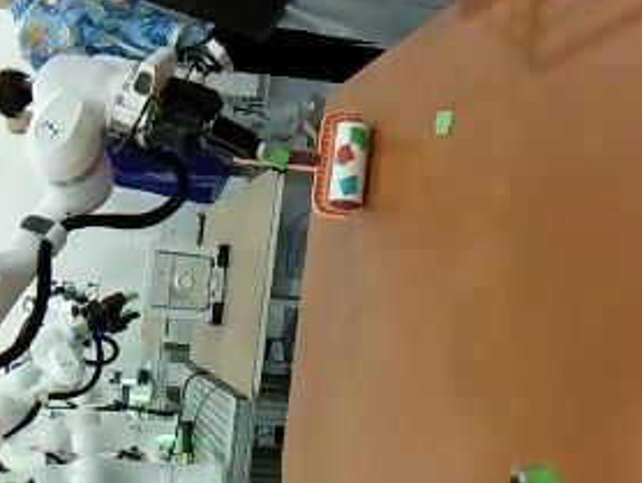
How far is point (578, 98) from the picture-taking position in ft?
2.096

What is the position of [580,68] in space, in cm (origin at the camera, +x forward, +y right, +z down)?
(63.7, 20.7, -13.9)

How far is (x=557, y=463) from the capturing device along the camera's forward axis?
58.4 centimetres

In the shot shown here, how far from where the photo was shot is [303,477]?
1.217m

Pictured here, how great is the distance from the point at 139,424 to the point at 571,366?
2053 mm

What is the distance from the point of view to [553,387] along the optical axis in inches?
24.05

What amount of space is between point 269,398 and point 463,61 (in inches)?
51.76

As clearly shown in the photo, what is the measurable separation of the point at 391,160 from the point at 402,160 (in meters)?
0.048

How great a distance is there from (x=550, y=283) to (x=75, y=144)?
0.617 metres

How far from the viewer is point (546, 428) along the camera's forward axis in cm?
61.0

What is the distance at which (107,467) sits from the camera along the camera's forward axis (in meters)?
2.199

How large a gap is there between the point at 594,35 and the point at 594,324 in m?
0.227

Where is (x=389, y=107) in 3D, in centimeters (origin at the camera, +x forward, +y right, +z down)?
(108.8, 9.0, -17.6)

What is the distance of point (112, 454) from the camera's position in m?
2.338

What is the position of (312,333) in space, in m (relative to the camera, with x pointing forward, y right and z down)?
(1.276, -0.012, 0.141)

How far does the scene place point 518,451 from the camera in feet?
2.106

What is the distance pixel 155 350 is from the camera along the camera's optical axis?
2.639m
